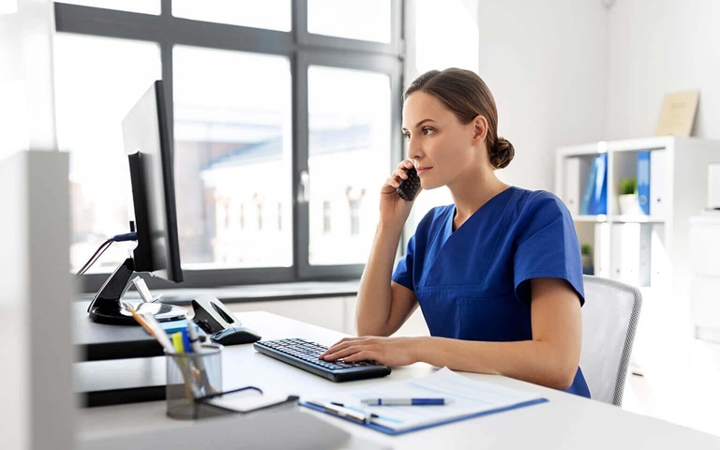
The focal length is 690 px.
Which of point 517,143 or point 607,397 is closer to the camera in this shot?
point 607,397

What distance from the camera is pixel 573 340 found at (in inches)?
48.6

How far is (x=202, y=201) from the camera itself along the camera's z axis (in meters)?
3.09

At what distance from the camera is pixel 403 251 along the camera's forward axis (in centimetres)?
352

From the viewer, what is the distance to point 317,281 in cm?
337

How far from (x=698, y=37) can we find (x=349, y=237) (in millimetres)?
1928

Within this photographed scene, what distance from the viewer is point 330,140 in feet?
11.2

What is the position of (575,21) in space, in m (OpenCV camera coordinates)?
(1.12, -1.06, 3.57)

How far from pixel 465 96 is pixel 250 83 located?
188cm

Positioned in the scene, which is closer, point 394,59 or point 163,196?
point 163,196

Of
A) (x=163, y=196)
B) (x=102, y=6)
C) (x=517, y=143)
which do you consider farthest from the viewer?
(x=517, y=143)

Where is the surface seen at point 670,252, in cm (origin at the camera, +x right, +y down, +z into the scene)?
(134, 12, 297)

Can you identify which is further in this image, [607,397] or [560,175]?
[560,175]

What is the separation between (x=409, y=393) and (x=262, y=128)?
241 centimetres

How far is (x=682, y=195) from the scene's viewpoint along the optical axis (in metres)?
2.95

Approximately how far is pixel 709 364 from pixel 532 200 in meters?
1.70

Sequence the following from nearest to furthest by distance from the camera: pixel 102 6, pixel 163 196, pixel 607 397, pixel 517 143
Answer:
pixel 163 196
pixel 607 397
pixel 102 6
pixel 517 143

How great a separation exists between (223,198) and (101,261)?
59cm

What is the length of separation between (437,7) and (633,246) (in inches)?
58.4

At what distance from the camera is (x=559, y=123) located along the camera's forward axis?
11.6 ft

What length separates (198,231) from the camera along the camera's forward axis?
3.08m

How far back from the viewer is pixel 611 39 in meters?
3.70

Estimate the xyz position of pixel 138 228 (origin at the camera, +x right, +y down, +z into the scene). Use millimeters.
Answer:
(-377, 6, 1170)
